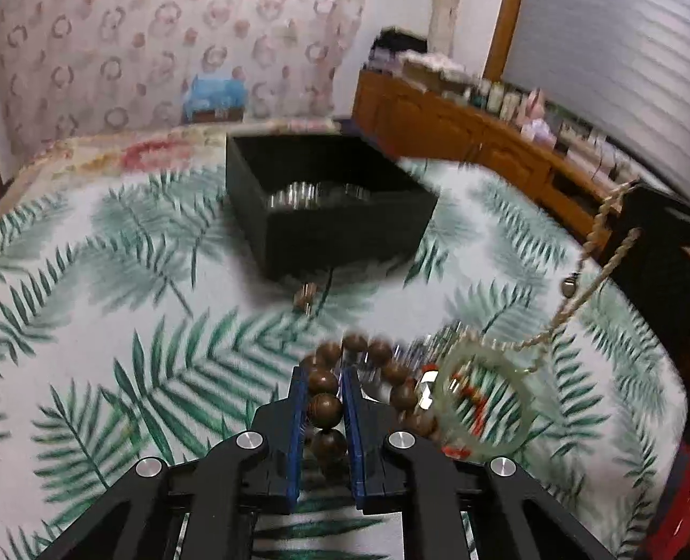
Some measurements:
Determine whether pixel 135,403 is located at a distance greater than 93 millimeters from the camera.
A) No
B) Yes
B) Yes

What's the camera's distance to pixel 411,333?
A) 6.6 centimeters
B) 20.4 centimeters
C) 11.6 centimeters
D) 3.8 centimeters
B) 20.4 centimeters

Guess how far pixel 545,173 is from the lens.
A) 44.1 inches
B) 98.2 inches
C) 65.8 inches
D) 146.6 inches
A) 44.1 inches

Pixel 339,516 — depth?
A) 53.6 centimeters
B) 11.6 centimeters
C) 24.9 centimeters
B) 11.6 centimeters

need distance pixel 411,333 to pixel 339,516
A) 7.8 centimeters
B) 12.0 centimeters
B) 12.0 centimeters

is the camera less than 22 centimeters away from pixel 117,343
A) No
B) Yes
B) Yes

